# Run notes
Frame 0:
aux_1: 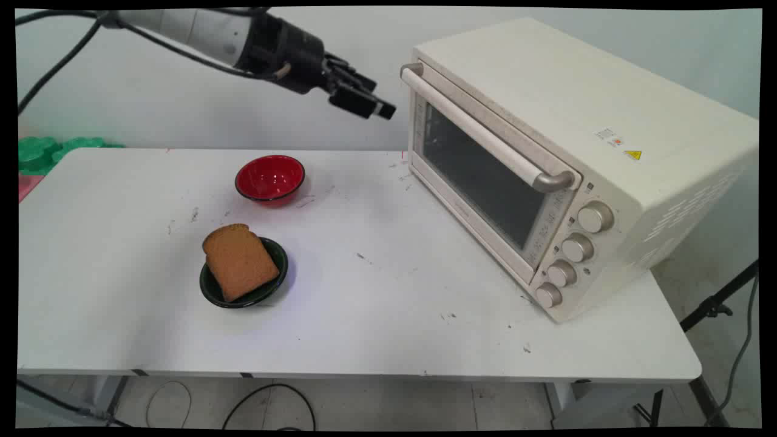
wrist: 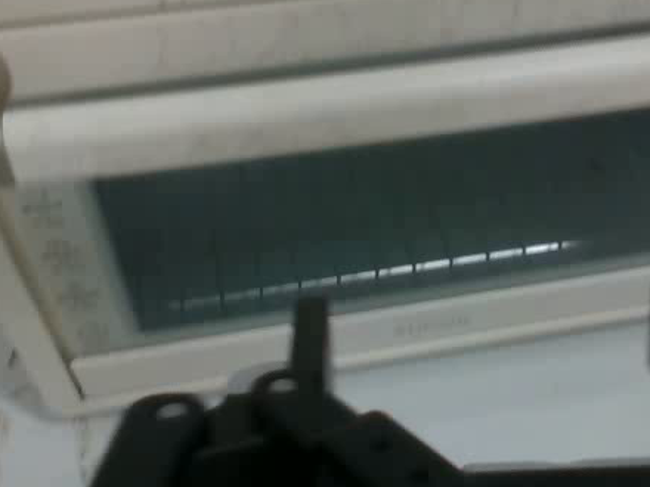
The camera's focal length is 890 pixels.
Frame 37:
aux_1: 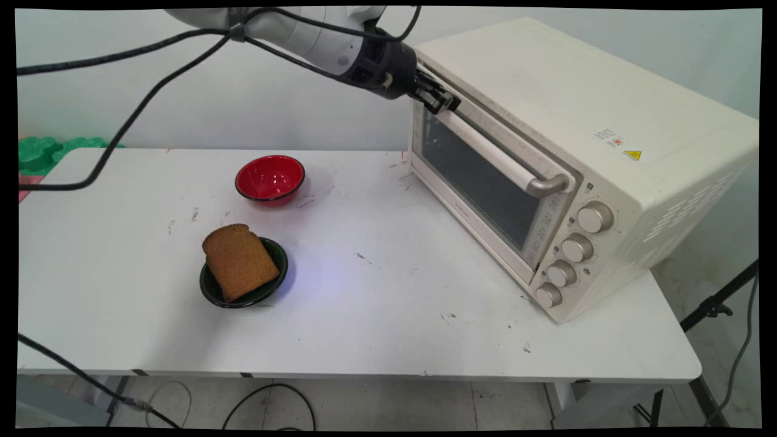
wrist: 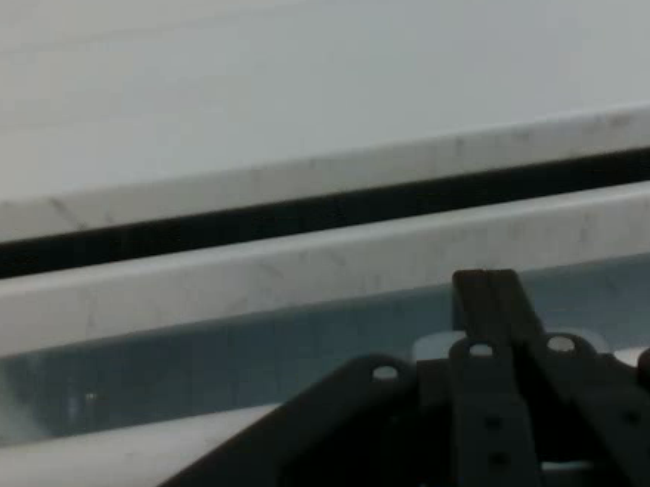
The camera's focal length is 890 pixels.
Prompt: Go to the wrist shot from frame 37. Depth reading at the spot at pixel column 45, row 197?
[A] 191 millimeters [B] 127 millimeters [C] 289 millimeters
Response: A

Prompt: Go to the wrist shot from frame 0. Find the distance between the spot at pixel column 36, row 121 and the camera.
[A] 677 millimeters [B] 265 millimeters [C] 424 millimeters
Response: B

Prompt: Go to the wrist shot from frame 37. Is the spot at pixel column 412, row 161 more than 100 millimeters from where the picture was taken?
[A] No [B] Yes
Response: B

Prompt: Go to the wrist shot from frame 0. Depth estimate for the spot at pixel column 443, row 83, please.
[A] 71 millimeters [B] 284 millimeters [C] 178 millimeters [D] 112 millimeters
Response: B

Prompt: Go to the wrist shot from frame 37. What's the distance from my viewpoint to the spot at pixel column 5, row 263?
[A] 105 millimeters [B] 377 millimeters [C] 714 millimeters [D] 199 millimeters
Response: D

